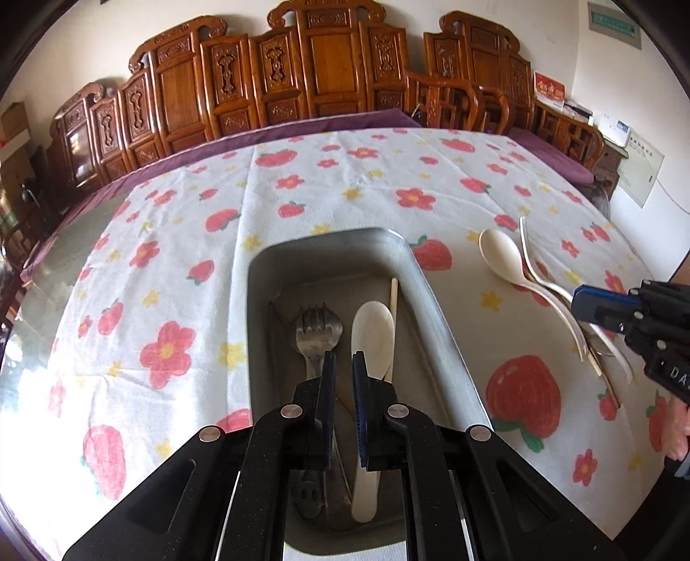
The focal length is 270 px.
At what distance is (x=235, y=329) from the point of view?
0.220 metres

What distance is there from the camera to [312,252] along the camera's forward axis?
21.6cm

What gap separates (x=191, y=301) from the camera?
0.789 feet

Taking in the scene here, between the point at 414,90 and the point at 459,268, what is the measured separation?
1.093m

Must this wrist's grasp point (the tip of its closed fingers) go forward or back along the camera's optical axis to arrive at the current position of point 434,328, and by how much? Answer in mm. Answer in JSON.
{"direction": "forward", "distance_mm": 41}

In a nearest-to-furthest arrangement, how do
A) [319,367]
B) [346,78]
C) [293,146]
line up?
[319,367] < [293,146] < [346,78]

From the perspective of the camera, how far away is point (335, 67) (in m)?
0.843

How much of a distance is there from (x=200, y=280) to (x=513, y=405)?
0.321 meters

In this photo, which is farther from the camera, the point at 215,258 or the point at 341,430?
the point at 215,258

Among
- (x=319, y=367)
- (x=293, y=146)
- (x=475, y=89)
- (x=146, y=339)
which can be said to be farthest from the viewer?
(x=475, y=89)

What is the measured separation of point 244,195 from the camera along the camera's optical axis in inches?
14.18

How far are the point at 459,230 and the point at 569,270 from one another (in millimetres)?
162

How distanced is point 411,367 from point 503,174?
0.429 m

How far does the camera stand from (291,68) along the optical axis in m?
0.821

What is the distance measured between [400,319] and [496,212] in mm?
237

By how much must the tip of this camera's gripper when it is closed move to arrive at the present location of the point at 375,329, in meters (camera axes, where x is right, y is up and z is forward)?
(0.023, 0.008, 0.062)

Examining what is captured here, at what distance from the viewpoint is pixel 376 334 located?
7.53 inches

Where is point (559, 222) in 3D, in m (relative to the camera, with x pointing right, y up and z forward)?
(0.342, 0.115, 0.309)

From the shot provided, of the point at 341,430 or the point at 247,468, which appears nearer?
the point at 247,468

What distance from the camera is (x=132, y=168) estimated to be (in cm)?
90.5

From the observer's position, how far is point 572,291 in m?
0.227

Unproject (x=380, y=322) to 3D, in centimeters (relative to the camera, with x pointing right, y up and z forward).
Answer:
(2.7, -2.1, 19.5)

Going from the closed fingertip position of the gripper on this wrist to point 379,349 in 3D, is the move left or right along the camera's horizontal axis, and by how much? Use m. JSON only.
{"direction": "right", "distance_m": 0.025}

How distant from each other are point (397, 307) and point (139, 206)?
527 mm

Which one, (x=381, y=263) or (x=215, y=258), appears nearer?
(x=381, y=263)

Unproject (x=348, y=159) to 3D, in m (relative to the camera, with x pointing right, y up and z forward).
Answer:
(0.007, 0.232, 0.417)

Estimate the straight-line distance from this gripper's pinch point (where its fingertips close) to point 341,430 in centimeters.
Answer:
6.9
